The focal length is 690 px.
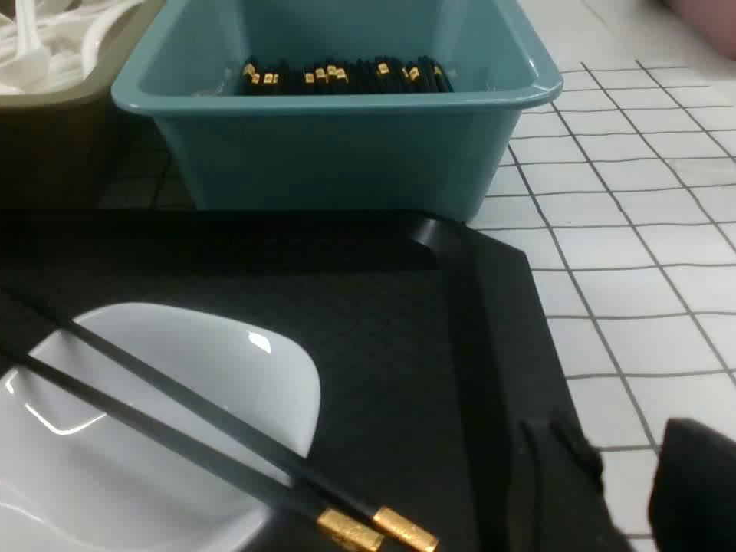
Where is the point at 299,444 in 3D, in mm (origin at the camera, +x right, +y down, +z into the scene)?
(-26, 63, 257)

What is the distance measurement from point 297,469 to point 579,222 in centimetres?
26.9

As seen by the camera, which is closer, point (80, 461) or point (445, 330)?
point (80, 461)

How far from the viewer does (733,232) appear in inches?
17.13

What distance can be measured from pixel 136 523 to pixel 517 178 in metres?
0.340

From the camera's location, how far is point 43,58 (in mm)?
446

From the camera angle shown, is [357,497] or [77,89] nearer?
[357,497]

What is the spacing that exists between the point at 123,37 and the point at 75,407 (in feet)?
0.800

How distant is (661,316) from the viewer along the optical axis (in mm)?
374

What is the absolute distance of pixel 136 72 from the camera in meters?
0.377

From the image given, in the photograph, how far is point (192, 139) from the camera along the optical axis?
37.5cm

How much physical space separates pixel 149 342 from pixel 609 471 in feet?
0.679

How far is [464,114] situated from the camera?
1.186ft

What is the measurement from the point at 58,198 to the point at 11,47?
0.139 m

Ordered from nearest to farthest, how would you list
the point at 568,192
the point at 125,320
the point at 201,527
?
the point at 201,527 < the point at 125,320 < the point at 568,192

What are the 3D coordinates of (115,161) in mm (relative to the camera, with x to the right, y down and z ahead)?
(-169, -77, 464)

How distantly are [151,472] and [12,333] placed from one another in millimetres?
130

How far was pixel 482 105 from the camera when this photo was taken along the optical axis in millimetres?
347

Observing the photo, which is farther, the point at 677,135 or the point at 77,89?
the point at 677,135

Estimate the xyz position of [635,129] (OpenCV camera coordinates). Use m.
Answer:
(0.207, -0.113, 0.547)

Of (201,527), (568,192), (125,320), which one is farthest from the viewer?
(568,192)

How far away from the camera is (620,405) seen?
12.85 inches

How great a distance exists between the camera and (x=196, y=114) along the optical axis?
0.353 meters
